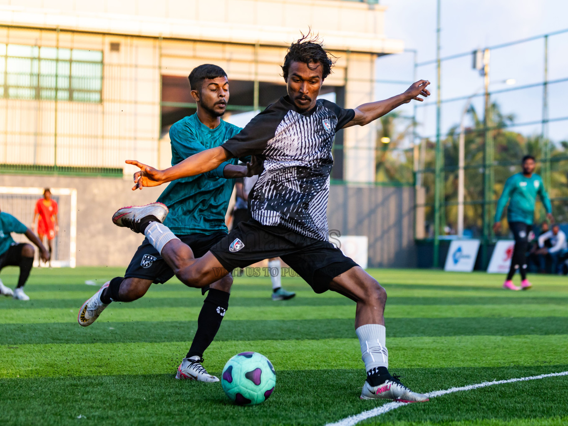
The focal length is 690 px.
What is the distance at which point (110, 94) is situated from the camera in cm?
2451

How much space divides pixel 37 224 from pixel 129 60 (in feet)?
28.0

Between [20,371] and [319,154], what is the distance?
2492 mm

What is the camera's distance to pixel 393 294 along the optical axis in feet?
38.7

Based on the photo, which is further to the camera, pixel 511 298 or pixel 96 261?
pixel 96 261

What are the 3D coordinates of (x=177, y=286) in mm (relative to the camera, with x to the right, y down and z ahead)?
(-2133, 1473, 13673)

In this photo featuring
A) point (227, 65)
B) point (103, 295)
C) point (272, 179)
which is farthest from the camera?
point (227, 65)

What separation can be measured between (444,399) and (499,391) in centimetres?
45

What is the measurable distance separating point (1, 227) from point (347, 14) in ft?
69.2

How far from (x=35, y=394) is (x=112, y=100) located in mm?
21790

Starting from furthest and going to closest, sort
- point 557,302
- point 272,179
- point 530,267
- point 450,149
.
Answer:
point 450,149
point 530,267
point 557,302
point 272,179

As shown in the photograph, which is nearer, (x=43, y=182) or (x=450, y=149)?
(x=43, y=182)

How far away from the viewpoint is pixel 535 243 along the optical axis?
20848 millimetres

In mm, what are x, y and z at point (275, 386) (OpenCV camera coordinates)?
(-51, 1052, 4168)

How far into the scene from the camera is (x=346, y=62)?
27.0m

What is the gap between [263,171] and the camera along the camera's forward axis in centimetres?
396

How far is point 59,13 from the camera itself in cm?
2426

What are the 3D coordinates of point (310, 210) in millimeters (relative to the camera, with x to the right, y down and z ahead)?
(152, -16, 3992)

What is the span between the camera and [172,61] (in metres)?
25.7

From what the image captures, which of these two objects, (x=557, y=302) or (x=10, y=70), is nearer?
(x=557, y=302)

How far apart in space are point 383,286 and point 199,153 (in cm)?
1062

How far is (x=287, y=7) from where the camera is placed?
27362mm

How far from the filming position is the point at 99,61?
80.6 ft
